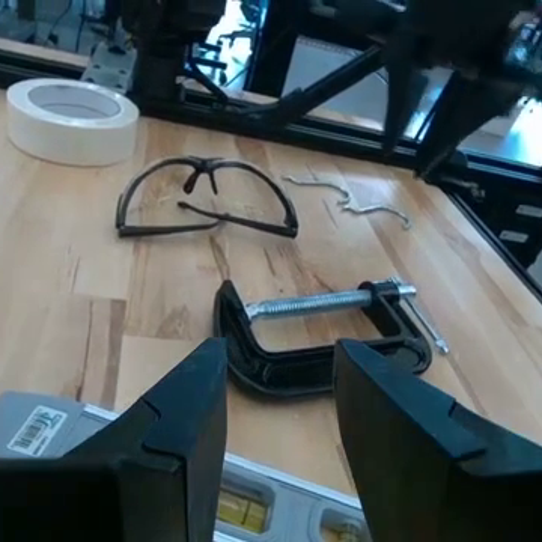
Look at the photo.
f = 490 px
### For alignment with the white tape roll, is a left correction of the hand required?
yes

### up/down in my cam frame to face the white tape roll
up

### How much does the wrist need to advance for the fingertips to be even with the white tape roll?
0.340 meters

